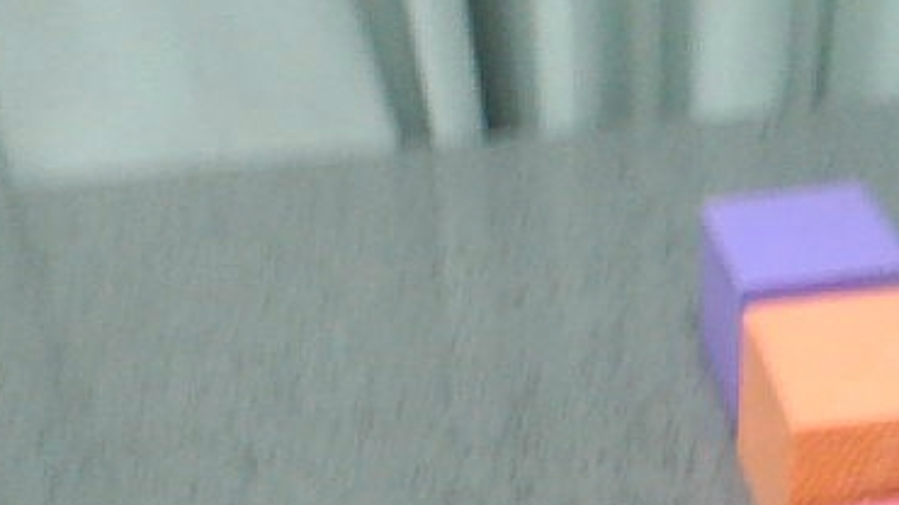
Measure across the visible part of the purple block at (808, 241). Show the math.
Physical size: about 7.7 cm
Edge pixels: (703, 323), (870, 194)
Apparent size = sqrt((870 - 703)^2 + (323 - 194)^2) = 211 px
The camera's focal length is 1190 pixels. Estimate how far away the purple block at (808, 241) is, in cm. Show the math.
Distance from the camera = focal length * physical size / apparent size = 1190 * 7.7 / 211 = 43.4 cm
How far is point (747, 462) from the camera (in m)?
0.402
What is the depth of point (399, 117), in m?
0.649
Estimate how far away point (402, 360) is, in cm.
47.4
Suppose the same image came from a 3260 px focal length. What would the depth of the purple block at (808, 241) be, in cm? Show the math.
Distance from the camera = focal length * physical size / apparent size = 3260 * 7.7 / 211 = 119.0 cm
